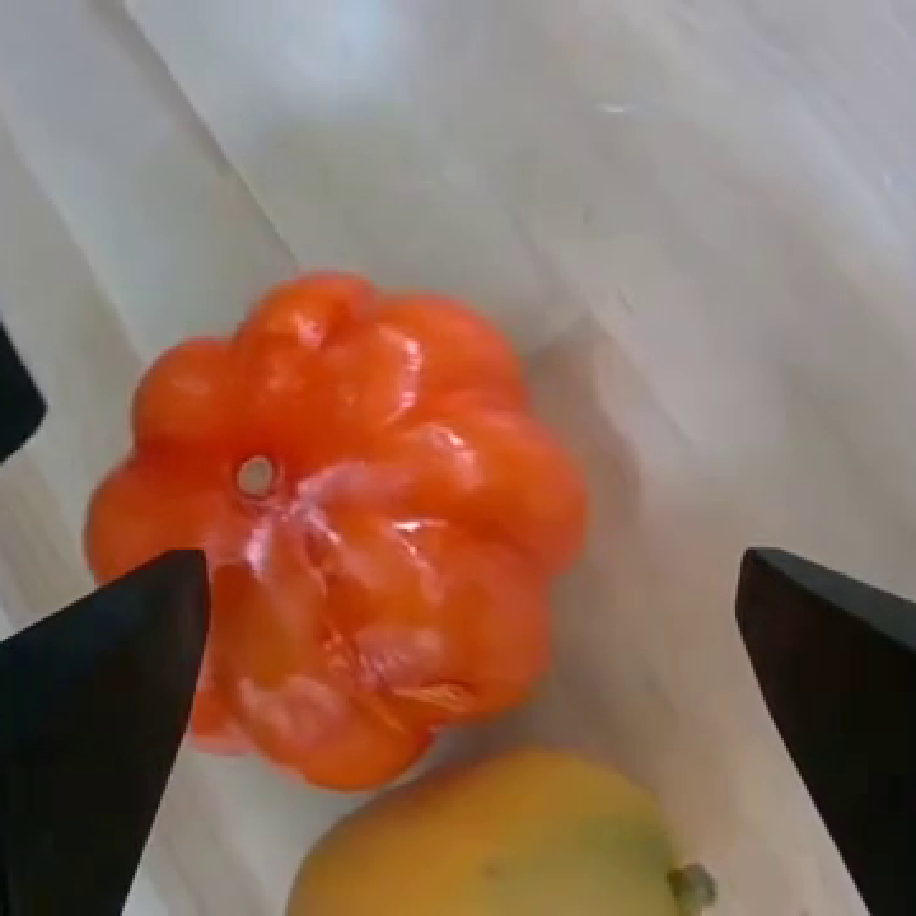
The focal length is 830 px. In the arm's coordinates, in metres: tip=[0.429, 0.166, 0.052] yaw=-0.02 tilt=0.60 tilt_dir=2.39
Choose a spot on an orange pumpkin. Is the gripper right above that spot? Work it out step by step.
Orange pumpkin: pixel (349, 461)
Where the gripper would land: (513, 589)
Error right in the image ≈ -0.020 m
Error up in the image ≈ 0.018 m
Image right, in the arm's axes = (cos(yaw), sin(yaw)) = (cos(-0.02), sin(-0.02)) = (1.000, -0.020)
Image up, in the arm's axes = (-sin(yaw), cos(yaw)) = (0.020, 1.000)
Move = error right * image right + error up * image up = -0.020 * (1.000, -0.020) + 0.018 * (0.020, 1.000) = (-0.020, 0.018) m
New position = tip + move = (0.429, 0.166) + (-0.020, 0.018) = (0.409, 0.184) m
Length of the move = sqrt((-0.020)^2 + 0.018^2) = 0.027 m
Lined up (within 0.02 m)? 0.027 >= 0.02, so no
